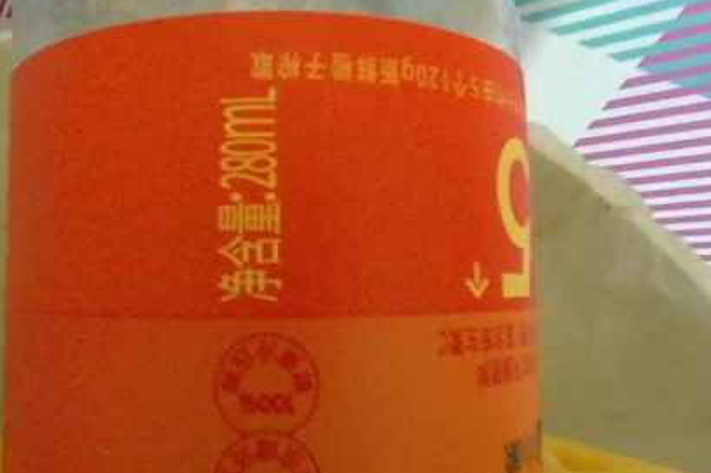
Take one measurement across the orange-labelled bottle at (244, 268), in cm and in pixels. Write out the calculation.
Physical span ≈ 5.4 cm
Edges: (7, 268), (531, 268)
Span in the image = 531 - 7 = 524 px
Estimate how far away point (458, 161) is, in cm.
6.5
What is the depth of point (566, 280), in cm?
17.4
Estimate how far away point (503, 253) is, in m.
0.068
